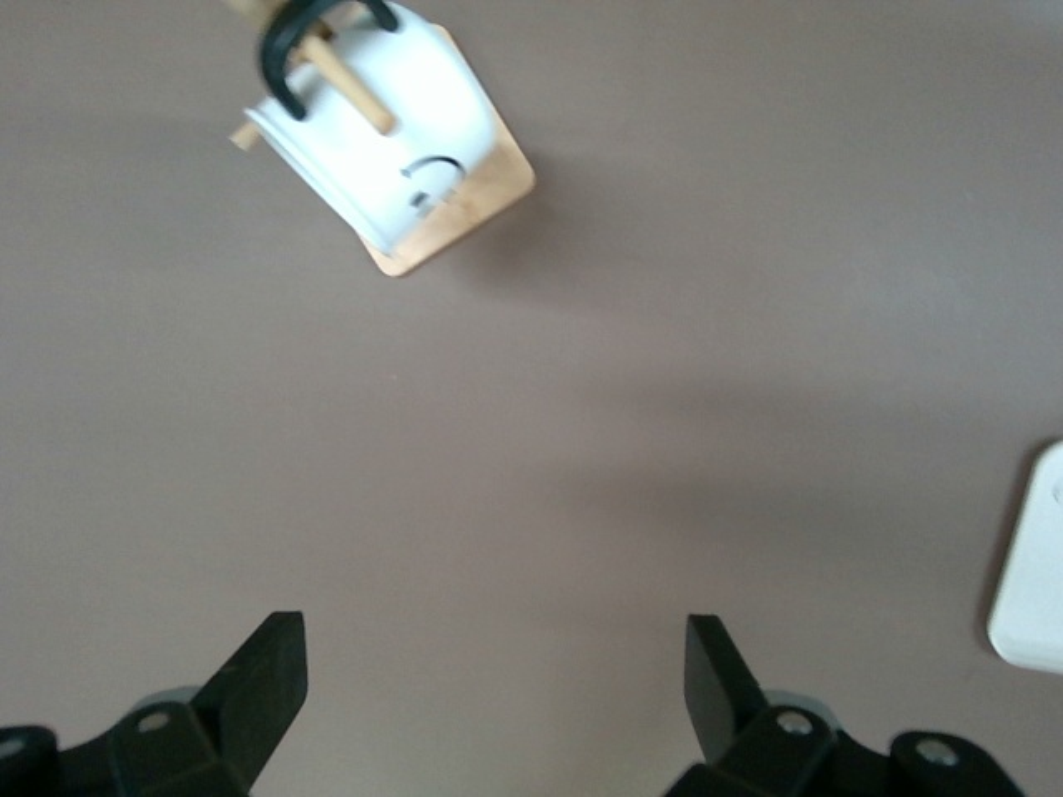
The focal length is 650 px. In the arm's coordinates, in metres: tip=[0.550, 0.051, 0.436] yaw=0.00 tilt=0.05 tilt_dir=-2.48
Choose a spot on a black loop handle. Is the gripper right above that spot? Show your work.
Black loop handle: at (293, 29)
Where the gripper would land: (545, 414)
Offset right in the image ≈ -0.089 m
Offset up in the image ≈ 0.203 m
Image right, in the arm's axes = (cos(yaw), sin(yaw)) = (cos(0.00), sin(0.00)) = (1.000, 0.000)
Image up, in the arm's axes = (-sin(yaw), cos(yaw)) = (0.000, 1.000)
Move = offset right × image right + offset up × image up = -0.089 × (1.000, 0.000) + 0.203 × (0.000, 1.000) = (-0.089, 0.203) m
Target = tip + move = (0.550, 0.051) + (-0.089, 0.203) = (0.461, 0.254) m
Length of the move = √((-0.089)² + 0.203²) = 0.222 m
Lined up (within 0.02 m)? 0.222 ≥ 0.02, so no
